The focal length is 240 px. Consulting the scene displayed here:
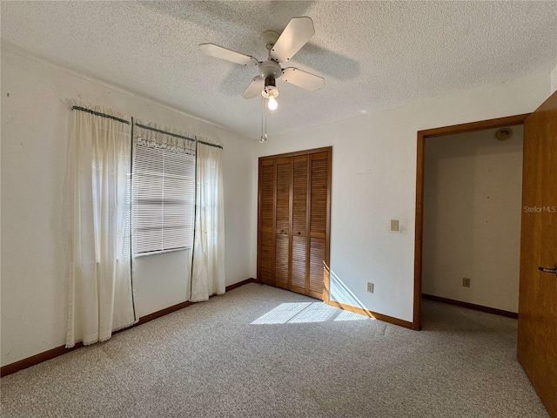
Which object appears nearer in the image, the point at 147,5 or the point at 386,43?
the point at 147,5

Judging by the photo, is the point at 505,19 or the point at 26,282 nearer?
the point at 505,19

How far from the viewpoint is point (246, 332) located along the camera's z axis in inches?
97.1

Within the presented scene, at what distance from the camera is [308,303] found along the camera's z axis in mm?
3244

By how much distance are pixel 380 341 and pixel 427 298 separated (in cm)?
164

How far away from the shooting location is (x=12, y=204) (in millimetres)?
1793

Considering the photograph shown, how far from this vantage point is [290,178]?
359cm

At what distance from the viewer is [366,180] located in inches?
114

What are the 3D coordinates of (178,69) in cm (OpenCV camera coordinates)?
(-83, -117, 198)

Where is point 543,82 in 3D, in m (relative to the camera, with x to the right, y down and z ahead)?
(2.22, -1.06, 1.98)

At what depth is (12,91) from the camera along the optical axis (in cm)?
178

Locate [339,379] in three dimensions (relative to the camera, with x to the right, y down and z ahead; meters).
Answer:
(0.47, 1.30, 1.81)

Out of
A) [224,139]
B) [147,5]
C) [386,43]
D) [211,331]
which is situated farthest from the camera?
[224,139]

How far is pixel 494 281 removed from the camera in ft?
9.80

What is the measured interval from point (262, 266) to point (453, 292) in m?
2.79

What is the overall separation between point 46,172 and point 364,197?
3.12 metres

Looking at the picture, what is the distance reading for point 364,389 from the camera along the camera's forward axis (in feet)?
5.59

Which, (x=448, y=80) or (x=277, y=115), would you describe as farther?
(x=277, y=115)

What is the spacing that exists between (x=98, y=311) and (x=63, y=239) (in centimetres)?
73

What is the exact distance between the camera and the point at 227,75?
2035 mm

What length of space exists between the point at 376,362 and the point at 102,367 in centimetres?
224

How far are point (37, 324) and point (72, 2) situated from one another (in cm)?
232

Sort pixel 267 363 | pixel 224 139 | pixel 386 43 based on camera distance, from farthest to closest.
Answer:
1. pixel 224 139
2. pixel 267 363
3. pixel 386 43
